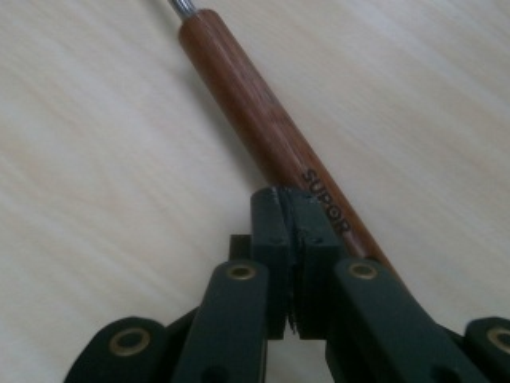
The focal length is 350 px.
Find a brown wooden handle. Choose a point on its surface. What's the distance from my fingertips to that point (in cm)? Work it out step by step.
Where the fingertips would meet: pixel (275, 211), depth: about 11.2 cm
Brown wooden handle: pixel (254, 112), depth: about 10.1 cm
Forward = object depth - fingertip depth = 10.1 - 11.2 = -1.1 cm
Right of the fingertips: about -0.7 cm
Down from the fingertips: about -2.9 cm
Straight-line distance = sqrt(forward^2 + right^2 + down^2) = sqrt((-1.1)^2 + (-0.7)^2 + (-2.9)^2) = 3.2 cm
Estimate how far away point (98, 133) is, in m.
0.129
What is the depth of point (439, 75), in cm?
15.3
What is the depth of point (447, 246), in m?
0.132
